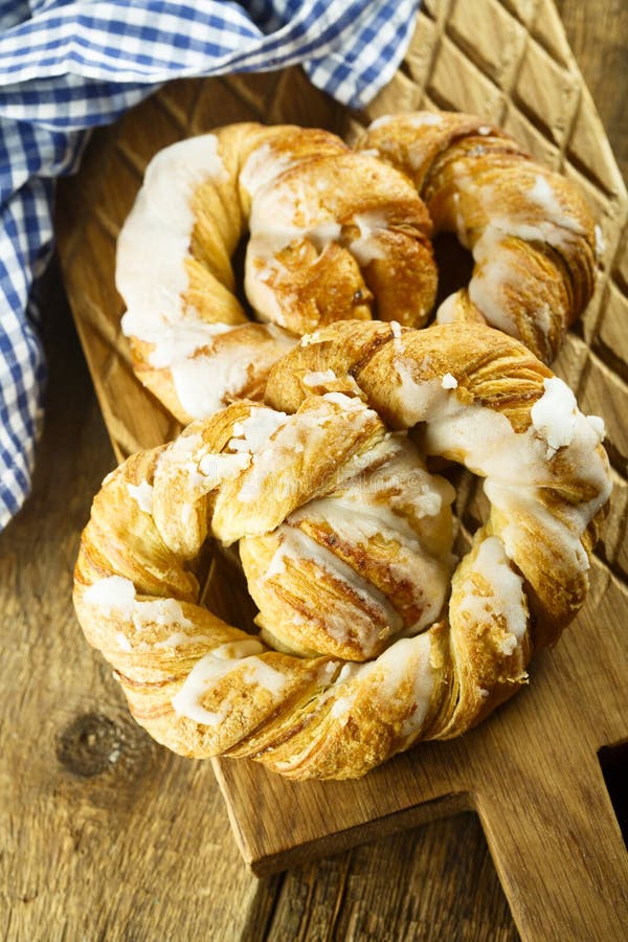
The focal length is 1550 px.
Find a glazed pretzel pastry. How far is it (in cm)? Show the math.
Position in the image: (346, 552)
Edge pixels: (116, 673), (593, 418)
Size in pixels = sqrt((593 - 116)**2 + (673 - 418)**2) = 541 px
Physical size ~ 14.0 cm
Depth = focal length * physical size / size in pixels = 1550 * 14.0 / 541 = 40.1 cm
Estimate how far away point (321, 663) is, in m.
0.407
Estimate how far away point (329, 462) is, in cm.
39.5
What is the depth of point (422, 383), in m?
0.397
